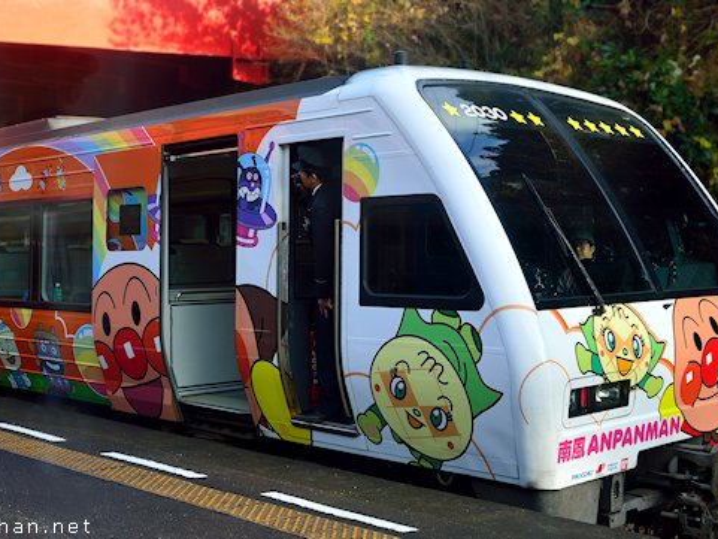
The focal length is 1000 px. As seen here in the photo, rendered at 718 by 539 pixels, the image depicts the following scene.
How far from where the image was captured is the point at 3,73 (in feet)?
59.3

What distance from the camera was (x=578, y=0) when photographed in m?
10.3

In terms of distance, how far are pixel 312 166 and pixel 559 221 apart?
161 centimetres

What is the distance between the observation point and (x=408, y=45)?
40.6 feet

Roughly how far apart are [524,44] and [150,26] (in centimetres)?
581

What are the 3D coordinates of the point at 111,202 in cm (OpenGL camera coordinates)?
(-192, 52, -769)

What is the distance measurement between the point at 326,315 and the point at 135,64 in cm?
1222

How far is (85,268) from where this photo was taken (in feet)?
26.5

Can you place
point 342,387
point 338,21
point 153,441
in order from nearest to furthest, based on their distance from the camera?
1. point 342,387
2. point 153,441
3. point 338,21

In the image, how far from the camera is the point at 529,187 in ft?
18.0

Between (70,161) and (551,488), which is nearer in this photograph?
(551,488)

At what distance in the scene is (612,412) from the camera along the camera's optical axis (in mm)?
5389

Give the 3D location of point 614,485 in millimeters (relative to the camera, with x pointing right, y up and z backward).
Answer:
(1411, -1196, -5534)

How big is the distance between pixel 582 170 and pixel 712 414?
1.69m

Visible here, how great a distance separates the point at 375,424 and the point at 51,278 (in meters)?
3.94

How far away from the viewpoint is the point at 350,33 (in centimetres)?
1262

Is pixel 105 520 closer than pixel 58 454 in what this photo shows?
Yes

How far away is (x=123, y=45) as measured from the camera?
14.4m

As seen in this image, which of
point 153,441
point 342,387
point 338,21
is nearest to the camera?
point 342,387

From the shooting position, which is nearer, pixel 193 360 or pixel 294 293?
pixel 294 293

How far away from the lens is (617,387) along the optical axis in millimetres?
5409

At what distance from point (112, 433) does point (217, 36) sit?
9.09m

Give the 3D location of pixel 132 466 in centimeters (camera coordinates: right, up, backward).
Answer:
(-138, -120, -606)
